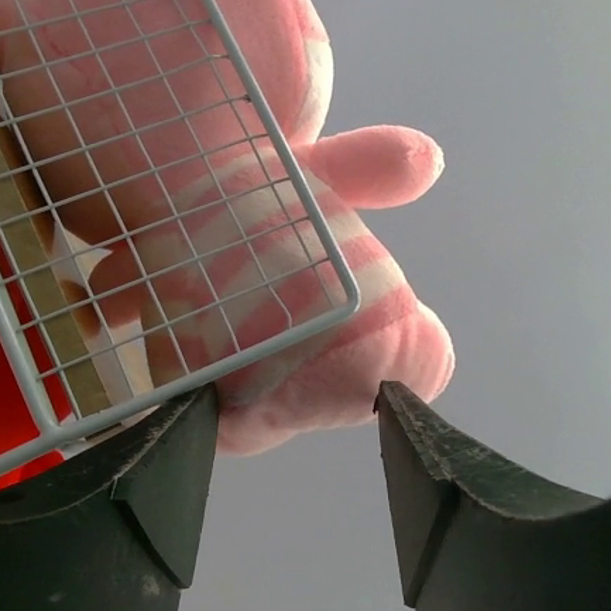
How far sideways must you move the gripper to be aligned with the pink striped stuffed toy in mm? Answer in JSON. Use signs: + is left.
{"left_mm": -6}
